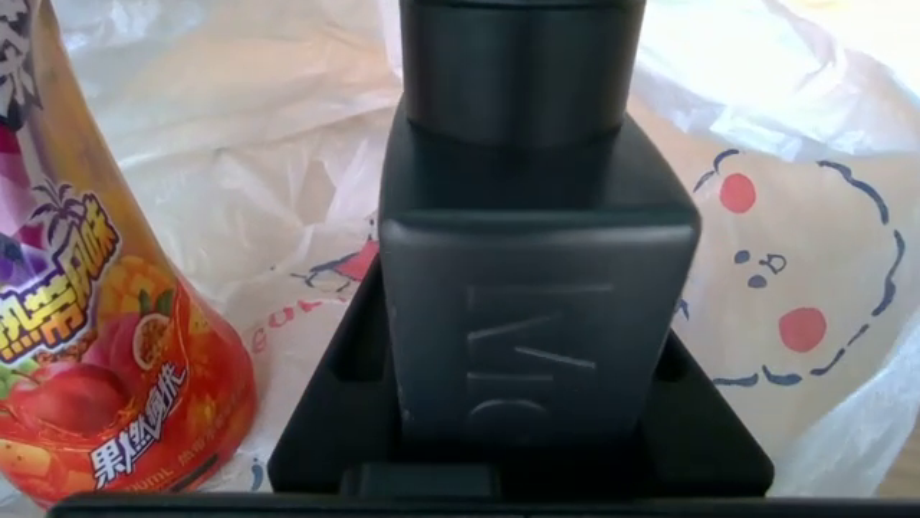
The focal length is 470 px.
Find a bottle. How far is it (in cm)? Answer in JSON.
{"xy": [541, 216], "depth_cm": 5.0}
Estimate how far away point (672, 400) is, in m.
0.08
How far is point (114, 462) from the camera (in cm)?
11.7
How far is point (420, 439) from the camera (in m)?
0.07
